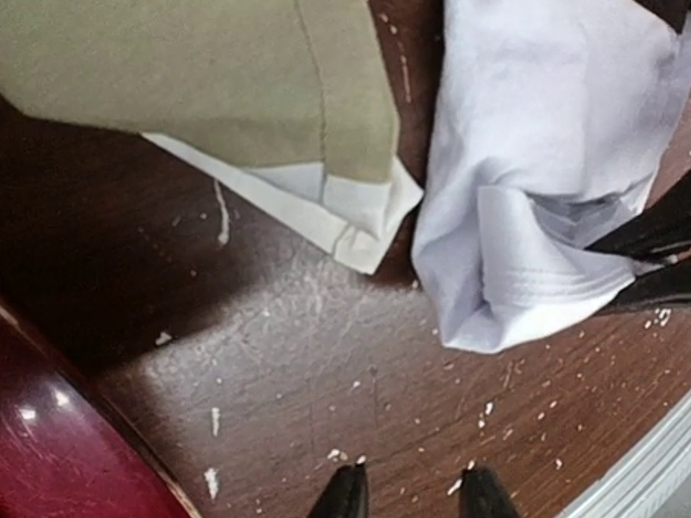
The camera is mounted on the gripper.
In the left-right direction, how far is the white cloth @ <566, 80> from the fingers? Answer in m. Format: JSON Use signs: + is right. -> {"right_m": 0.044}
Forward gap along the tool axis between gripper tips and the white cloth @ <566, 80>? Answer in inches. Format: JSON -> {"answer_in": 3.5}
